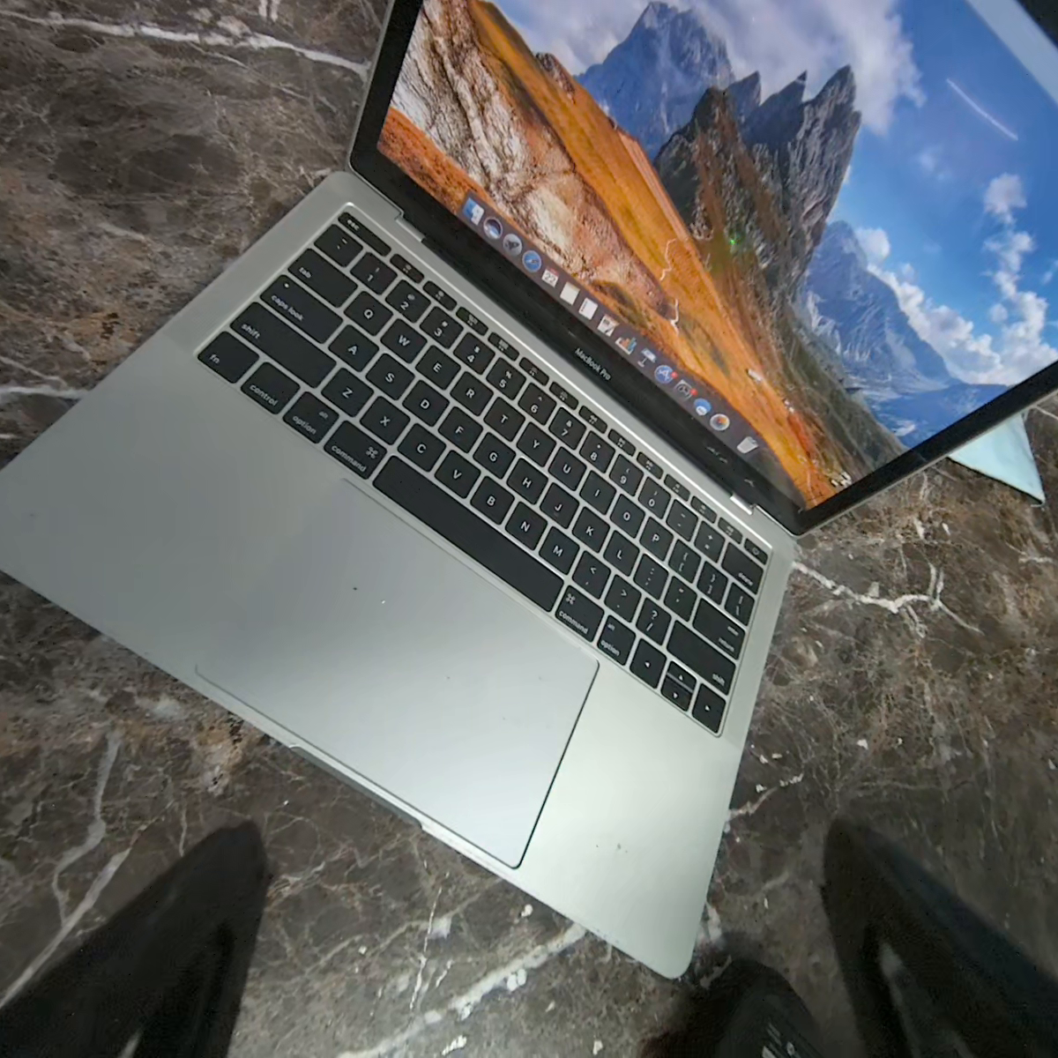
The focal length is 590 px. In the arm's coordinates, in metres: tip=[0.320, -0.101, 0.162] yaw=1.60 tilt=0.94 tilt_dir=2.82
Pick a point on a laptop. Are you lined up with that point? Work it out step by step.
Laptop: pixel (701, 255)
Where the gripper would land if it went straight down: (374, 810)
Gap right in the image ≈ 0.102 m
Gap up in the image ≈ 0.205 m
Image right, in the arm's axes = (cos(yaw), sin(yaw)) = (cos(1.60), sin(1.60)) = (-0.029, 1.000)
Image up, in the arm's axes = (-sin(yaw), cos(yaw)) = (-1.000, -0.029)
Move = gap right · image right + gap up · image up = 0.102 · (-0.029, 1.000) + 0.205 · (-1.000, -0.029) = (-0.208, 0.096) m
Target = tip + move = (0.320, -0.101) + (-0.208, 0.096) = (0.112, -0.005) m
Length of the move = √((-0.208)² + 0.096²) = 0.229 m
Lined up (within 0.02 m)? 0.229 ≥ 0.02, so no
